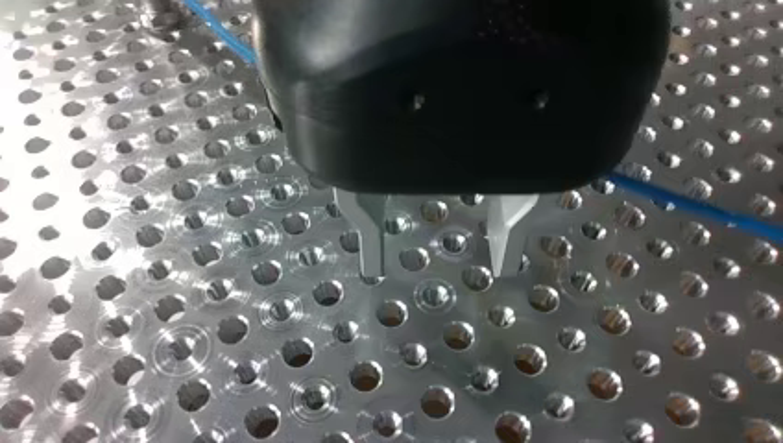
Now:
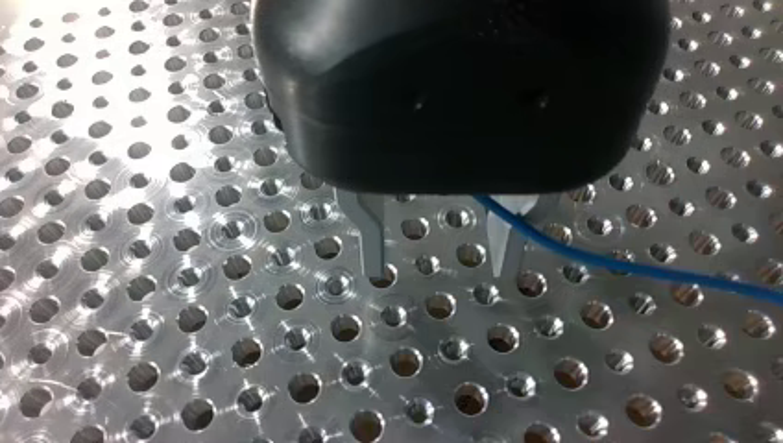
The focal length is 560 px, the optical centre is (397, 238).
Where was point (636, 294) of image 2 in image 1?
[645, 293]
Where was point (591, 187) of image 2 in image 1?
[576, 194]
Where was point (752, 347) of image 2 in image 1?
[763, 328]
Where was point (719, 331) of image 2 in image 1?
[730, 317]
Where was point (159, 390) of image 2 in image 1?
out of view
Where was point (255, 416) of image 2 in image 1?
out of view
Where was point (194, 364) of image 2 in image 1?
out of view
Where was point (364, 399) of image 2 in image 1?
out of view
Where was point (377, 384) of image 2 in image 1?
out of view
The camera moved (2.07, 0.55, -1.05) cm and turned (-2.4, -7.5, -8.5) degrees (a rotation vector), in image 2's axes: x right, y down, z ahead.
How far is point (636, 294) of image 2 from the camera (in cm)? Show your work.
Match in image 1: (645, 293)
Lens distortion: small
With the camera's turn undone = (645, 293) rotated by (2.4, 7.5, 8.5) degrees = (727, 316)
Parallax in x = 727 - 636 = 91 px
Pixels from centre = 727 - 397 = 330 px
Depth = (focal length × move right - pixels from centre × move ahead) / parallax = (560 × 2.07 - 330 × (-1.05)) / 91 = (1159.2 - (-346.5)) / 91 = 1505.7 / 91 = 16.5 cm
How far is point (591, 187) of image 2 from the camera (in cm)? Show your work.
Match in image 1: (576, 194)
Lens distortion: small
With the camera's turn undone = (576, 194) rotated by (2.4, 7.5, 8.5) degrees = (668, 202)
Parallax in x = 668 - 591 = 77 px
Pixels from centre = 668 - 397 = 271 px
Depth = (focal length × move right - pixels from centre × move ahead) / parallax = (560 × 2.07 - 271 × (-1.05)) / 77 = (1159.2 - (-284.55)) / 77 = 1443.75 / 77 = 18.8 cm
